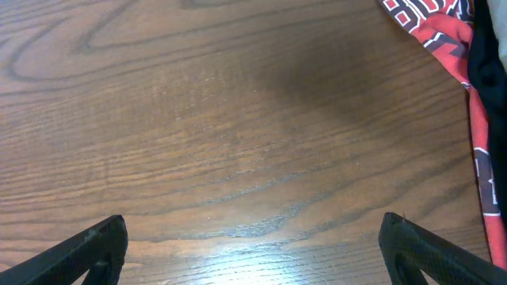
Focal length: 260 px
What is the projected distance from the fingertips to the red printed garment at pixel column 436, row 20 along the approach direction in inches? Around 5.8 inches
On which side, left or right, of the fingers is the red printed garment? Right
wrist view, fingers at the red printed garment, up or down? Up
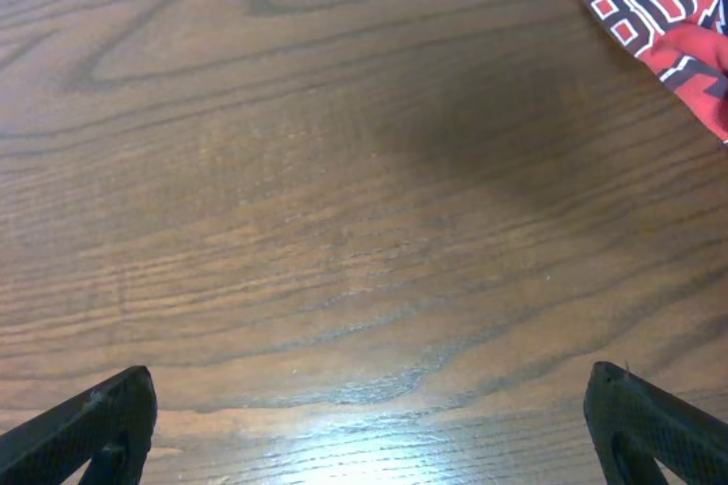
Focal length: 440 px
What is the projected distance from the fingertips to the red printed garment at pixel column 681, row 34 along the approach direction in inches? Around 5.8 inches
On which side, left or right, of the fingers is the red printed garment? Right
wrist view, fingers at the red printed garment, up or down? Up
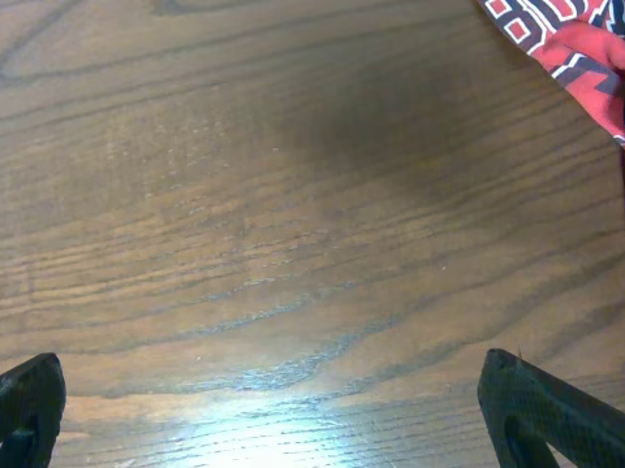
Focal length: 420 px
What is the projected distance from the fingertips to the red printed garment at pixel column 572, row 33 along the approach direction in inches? Around 5.8 inches
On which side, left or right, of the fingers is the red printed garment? Right
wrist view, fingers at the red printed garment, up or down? Up
